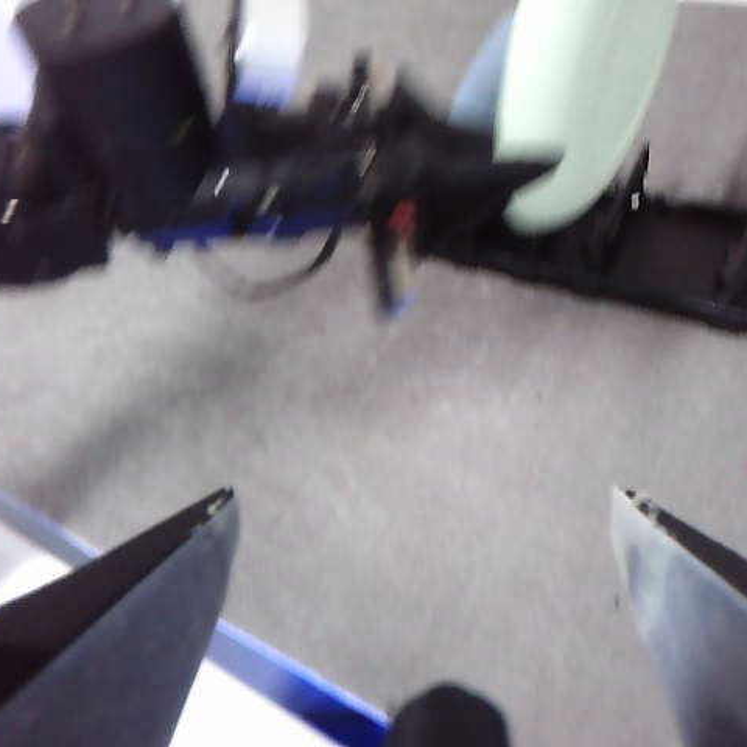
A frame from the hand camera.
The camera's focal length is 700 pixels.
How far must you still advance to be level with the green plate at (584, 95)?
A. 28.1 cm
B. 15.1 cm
A
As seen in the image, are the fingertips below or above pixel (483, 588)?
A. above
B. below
A
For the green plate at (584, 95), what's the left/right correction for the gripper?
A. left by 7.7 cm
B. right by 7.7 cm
B
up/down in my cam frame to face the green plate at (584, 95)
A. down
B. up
B
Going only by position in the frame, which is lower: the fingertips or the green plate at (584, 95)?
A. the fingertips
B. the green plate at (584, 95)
A
